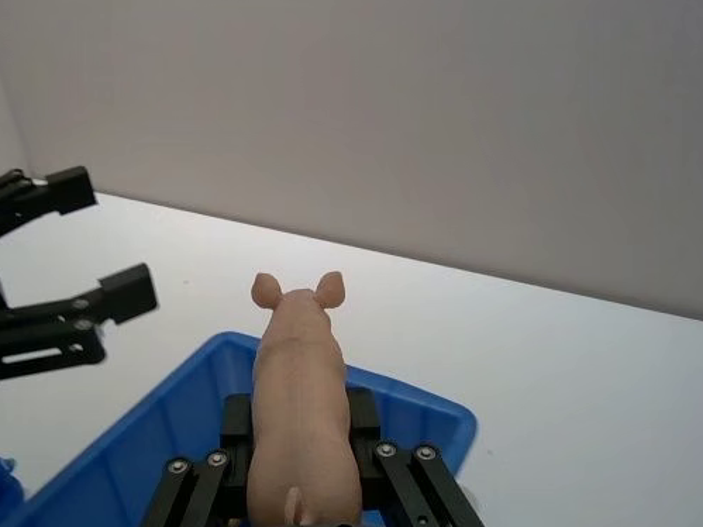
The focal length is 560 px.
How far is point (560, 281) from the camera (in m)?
0.514
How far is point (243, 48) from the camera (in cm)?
57.6
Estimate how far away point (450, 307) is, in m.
0.503
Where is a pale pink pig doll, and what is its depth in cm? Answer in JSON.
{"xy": [305, 478], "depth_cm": 12.9}
